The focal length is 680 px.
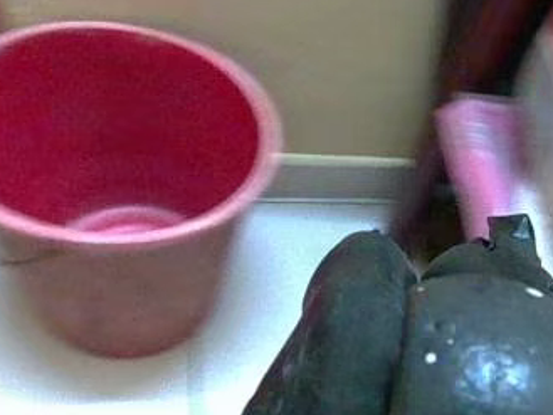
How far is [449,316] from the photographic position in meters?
0.059

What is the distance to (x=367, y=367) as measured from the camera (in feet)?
0.201

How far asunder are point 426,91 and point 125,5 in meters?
0.345

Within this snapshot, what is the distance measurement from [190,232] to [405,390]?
1.857 feet

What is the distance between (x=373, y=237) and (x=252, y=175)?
0.568 m

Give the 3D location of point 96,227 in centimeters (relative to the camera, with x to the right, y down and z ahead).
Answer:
(-21.4, 2.5, 86.1)

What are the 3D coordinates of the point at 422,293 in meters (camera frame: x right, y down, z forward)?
(0.014, 0.008, 0.063)

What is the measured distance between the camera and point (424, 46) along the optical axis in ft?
2.449

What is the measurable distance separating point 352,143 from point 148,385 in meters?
0.375

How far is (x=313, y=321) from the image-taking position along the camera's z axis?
2.74 inches

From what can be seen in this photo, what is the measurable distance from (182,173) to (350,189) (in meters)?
0.222

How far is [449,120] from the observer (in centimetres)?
63.2

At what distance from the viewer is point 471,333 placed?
5.8 centimetres

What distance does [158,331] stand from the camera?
779 millimetres

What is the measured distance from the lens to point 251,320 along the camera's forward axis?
0.829 metres

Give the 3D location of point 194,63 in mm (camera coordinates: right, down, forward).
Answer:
(-82, -148, 717)

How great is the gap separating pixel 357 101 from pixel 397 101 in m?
0.049

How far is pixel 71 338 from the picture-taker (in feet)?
2.610
